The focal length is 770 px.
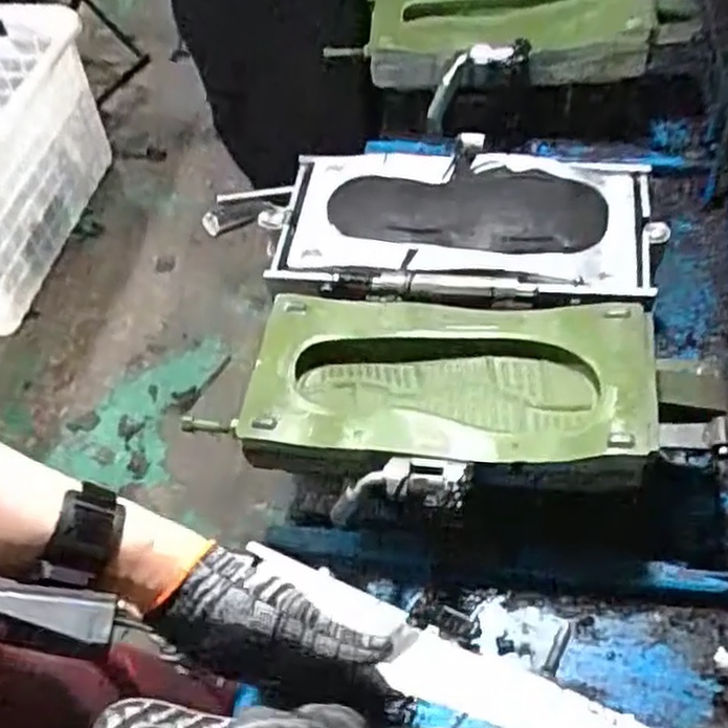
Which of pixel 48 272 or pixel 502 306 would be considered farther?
pixel 48 272

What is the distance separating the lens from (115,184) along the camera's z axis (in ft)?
7.75

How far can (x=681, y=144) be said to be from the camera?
110.2 centimetres

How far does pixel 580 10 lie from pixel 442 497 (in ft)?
2.50

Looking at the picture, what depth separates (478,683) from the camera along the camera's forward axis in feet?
1.78

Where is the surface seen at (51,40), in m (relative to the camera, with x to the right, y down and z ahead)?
(-0.836, -0.866, 2.217)

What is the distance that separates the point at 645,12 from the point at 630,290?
490 millimetres

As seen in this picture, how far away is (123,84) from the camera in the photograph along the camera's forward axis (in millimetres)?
2732

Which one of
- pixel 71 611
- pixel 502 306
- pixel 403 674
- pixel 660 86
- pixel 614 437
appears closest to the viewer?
pixel 71 611

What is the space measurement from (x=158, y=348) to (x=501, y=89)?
1211 millimetres

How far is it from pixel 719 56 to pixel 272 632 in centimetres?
95.7

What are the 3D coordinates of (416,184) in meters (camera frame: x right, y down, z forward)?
(0.061, -0.201, 0.888)

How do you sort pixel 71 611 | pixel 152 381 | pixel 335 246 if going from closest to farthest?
pixel 71 611 < pixel 335 246 < pixel 152 381

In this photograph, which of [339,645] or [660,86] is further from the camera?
[660,86]

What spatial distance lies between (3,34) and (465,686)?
2.35 m

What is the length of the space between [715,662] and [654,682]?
61 millimetres

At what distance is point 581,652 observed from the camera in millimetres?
711

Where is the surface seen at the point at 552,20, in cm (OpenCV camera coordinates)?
(26.0, -46.8, 108.1)

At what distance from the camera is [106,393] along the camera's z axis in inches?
76.81

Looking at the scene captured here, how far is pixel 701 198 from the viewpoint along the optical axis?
104.9 centimetres

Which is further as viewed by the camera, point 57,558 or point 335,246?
point 335,246

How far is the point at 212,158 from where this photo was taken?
242.4 centimetres

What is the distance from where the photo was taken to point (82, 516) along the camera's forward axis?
0.45m
